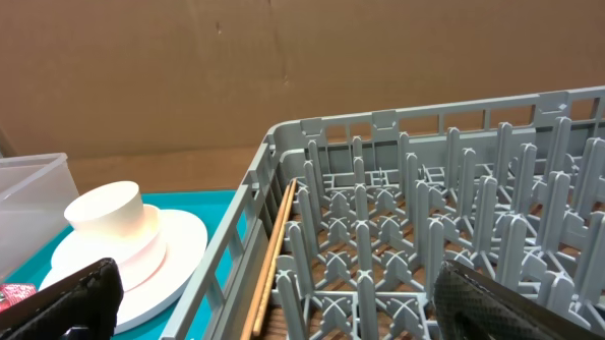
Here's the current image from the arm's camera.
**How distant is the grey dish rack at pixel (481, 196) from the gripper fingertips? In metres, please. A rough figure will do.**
0.26 m

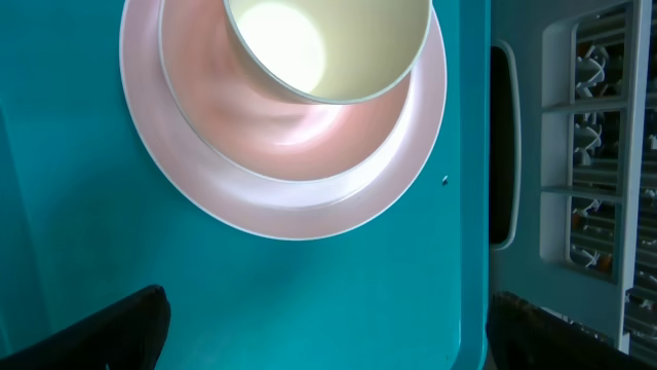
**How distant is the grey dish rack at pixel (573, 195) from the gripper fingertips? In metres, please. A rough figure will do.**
0.20 m

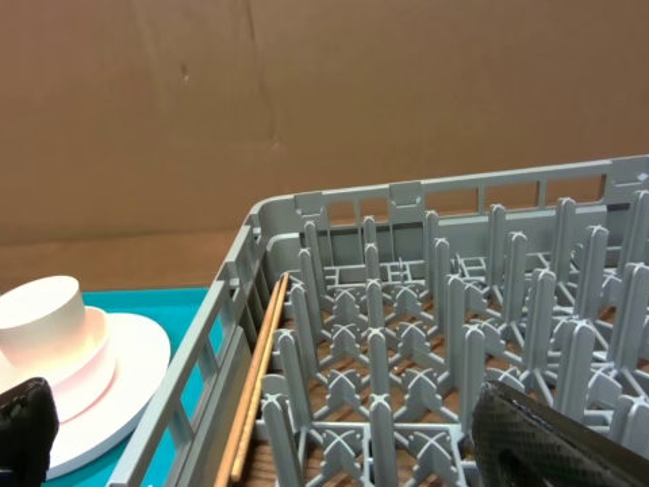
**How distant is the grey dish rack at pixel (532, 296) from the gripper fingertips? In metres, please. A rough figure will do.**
0.26 m

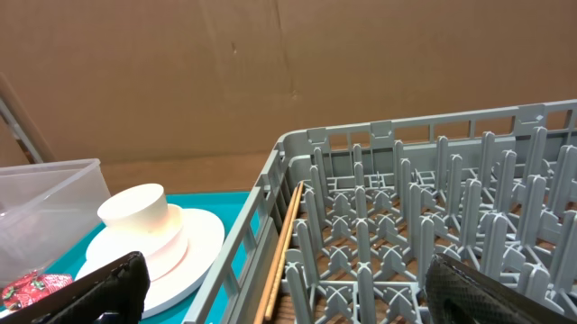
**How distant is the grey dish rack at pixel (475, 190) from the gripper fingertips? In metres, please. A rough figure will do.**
0.25 m

